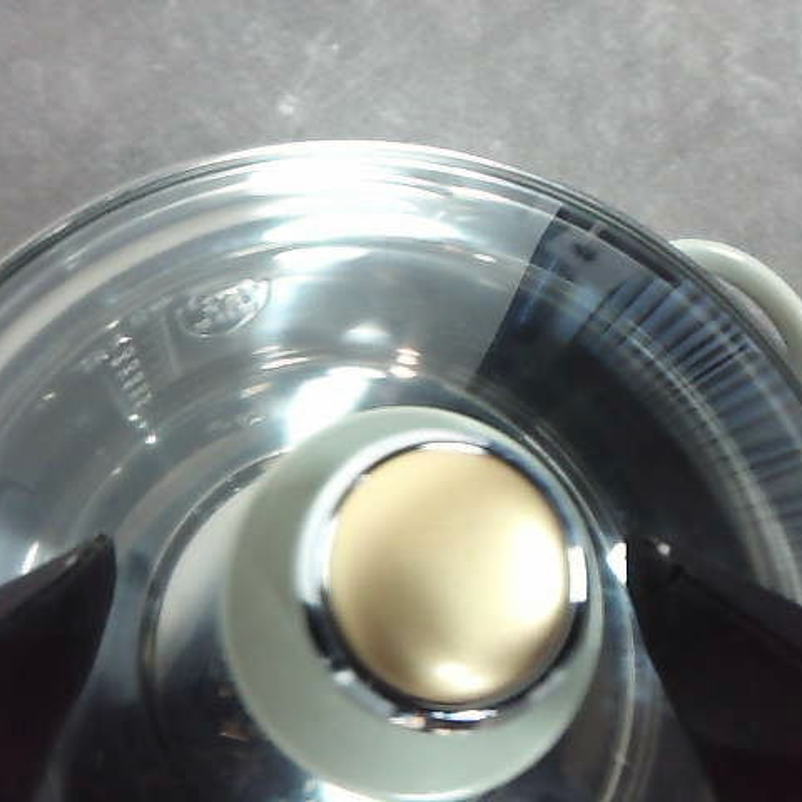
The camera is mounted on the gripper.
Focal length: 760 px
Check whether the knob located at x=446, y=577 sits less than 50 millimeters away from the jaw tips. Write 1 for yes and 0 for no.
1

